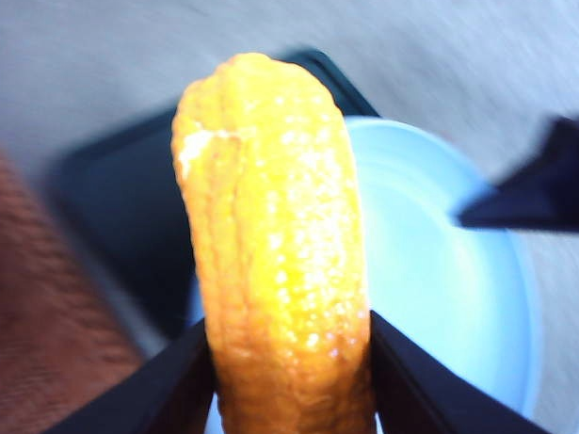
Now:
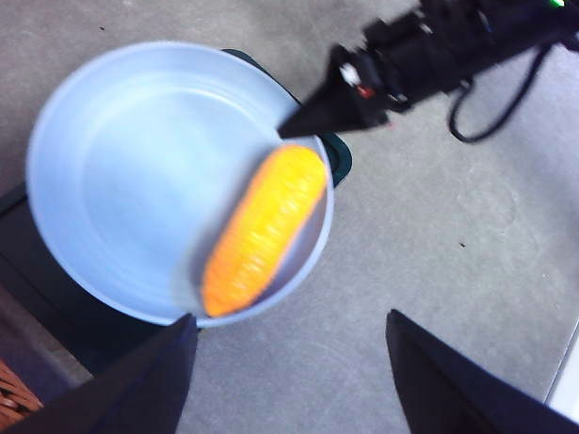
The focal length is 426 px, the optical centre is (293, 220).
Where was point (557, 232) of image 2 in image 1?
out of view
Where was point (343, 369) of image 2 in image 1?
hidden
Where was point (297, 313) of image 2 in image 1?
hidden
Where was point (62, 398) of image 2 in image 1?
on the gripper
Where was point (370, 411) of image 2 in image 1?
hidden
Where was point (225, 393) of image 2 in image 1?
hidden
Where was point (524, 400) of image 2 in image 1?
on the gripper
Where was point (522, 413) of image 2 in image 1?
on the gripper
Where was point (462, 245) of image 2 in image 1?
hidden
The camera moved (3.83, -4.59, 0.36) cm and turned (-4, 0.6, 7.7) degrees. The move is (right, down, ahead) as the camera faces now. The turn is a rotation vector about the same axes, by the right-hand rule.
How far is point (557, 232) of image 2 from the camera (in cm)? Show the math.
Same point in image 1: out of view, so can't triangulate
Estimated depth ~ 43.3 cm
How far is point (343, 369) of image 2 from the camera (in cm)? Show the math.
Same point in image 1: hidden, so can't triangulate
Estimated depth ~ 32.9 cm
